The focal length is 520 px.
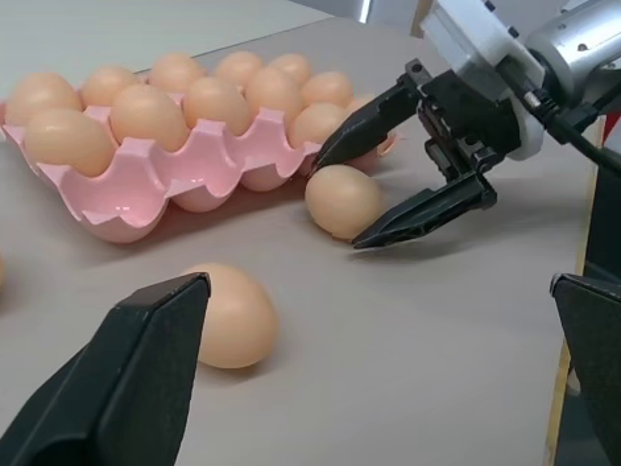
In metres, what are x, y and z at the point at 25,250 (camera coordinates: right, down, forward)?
(-0.136, 0.008, 0.251)

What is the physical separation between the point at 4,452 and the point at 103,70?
29.9 centimetres

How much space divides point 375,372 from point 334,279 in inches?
2.47

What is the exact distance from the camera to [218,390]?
7.94 inches

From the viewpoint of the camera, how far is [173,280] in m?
0.094

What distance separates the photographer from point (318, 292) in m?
0.260

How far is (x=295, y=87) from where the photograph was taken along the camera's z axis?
1.203 feet

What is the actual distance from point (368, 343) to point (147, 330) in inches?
6.86

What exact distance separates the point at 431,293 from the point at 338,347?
0.071m

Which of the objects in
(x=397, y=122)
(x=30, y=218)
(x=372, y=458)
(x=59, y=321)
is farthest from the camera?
(x=397, y=122)

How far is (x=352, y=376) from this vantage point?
218mm

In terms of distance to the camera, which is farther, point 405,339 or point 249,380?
point 405,339

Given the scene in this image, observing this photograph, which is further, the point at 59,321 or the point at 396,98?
the point at 396,98

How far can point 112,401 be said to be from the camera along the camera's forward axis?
6.2 centimetres

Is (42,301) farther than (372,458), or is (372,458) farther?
(42,301)

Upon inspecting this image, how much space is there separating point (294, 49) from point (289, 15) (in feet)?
0.486

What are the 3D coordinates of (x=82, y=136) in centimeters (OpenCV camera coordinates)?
(-11.6, -4.9, 27.0)

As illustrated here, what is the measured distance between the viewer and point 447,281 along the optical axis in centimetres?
28.5

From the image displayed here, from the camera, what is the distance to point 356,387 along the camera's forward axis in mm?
214

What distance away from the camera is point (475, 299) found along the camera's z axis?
0.276 metres

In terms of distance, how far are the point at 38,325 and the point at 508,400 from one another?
0.665 feet

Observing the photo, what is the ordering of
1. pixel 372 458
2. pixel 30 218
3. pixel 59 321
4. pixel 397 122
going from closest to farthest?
1. pixel 372 458
2. pixel 59 321
3. pixel 30 218
4. pixel 397 122

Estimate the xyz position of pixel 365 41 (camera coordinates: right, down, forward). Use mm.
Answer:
(70, -243, 669)
